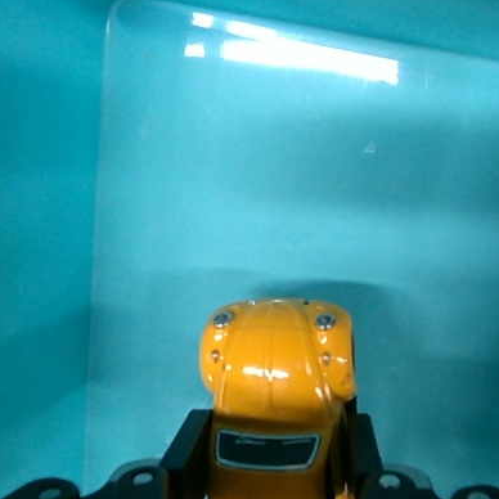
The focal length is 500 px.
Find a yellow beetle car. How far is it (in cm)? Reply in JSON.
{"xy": [275, 356], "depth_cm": 14.2}
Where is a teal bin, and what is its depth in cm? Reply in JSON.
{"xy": [455, 148], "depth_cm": 17.4}
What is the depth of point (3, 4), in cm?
13.4
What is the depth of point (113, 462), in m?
0.235
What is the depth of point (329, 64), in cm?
17.2
